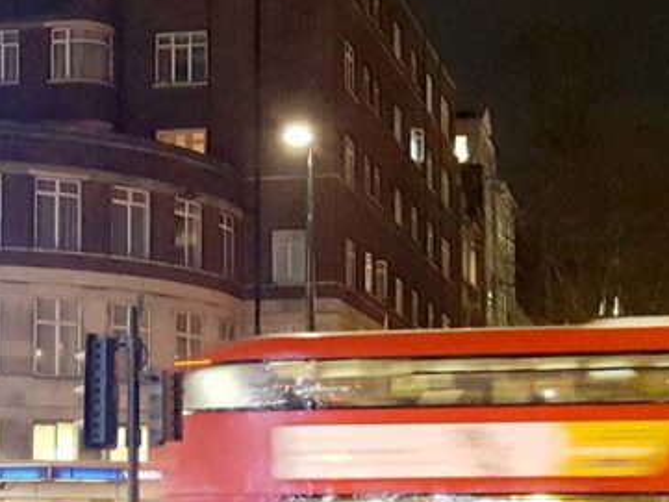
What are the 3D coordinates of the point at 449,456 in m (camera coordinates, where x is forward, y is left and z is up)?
(21.70, -1.45, -2.60)

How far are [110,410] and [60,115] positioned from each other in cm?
3789

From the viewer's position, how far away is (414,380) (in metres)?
22.0

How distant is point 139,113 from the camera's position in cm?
5503

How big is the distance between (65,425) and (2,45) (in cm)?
1448

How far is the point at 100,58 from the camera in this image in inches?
2147

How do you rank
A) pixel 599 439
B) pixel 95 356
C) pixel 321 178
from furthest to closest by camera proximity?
pixel 321 178 > pixel 599 439 > pixel 95 356

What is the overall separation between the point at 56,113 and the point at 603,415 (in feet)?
115

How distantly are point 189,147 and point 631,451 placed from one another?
34.1 meters

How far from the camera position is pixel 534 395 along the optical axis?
21.6m

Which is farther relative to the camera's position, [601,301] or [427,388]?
[601,301]

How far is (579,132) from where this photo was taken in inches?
2032

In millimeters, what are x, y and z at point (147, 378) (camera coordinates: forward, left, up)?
(18495, 2030, -1386)

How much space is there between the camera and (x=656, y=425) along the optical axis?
21229 mm

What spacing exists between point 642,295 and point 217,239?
12621 millimetres

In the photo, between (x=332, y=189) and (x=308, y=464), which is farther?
(x=332, y=189)

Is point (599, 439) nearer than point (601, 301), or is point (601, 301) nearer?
point (599, 439)

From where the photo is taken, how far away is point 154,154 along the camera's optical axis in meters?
49.4

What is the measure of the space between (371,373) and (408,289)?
4704cm

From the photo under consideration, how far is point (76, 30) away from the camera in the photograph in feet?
178

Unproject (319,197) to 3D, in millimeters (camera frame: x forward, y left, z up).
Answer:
(53685, 475, 1669)

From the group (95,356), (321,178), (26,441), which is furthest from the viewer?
(321,178)

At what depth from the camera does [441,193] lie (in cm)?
8012
